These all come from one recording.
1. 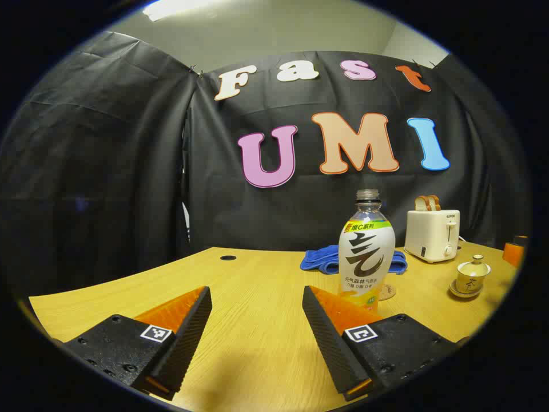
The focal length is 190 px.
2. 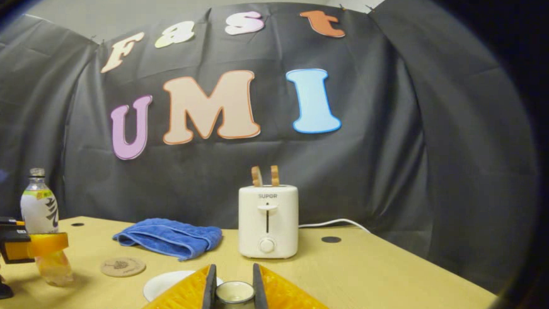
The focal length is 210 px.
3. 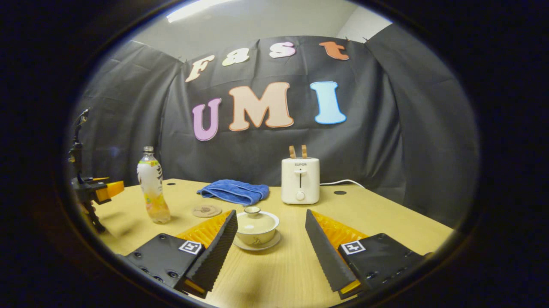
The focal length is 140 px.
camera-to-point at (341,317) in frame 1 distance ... 9 cm
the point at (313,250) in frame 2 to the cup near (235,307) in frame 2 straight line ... 42 cm
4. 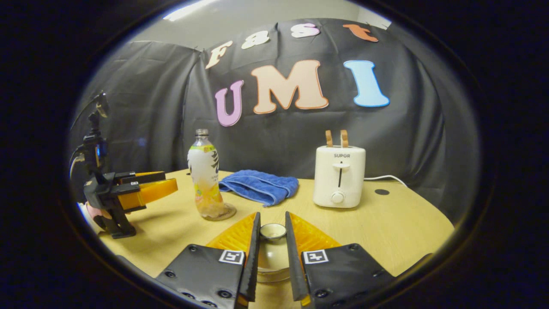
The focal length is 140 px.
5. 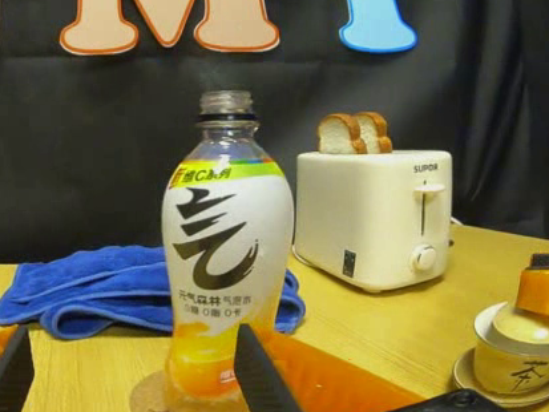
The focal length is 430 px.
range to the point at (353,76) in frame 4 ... 48 cm
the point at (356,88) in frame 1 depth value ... 69 cm
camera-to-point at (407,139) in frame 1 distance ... 64 cm
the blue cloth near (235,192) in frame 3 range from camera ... 49 cm
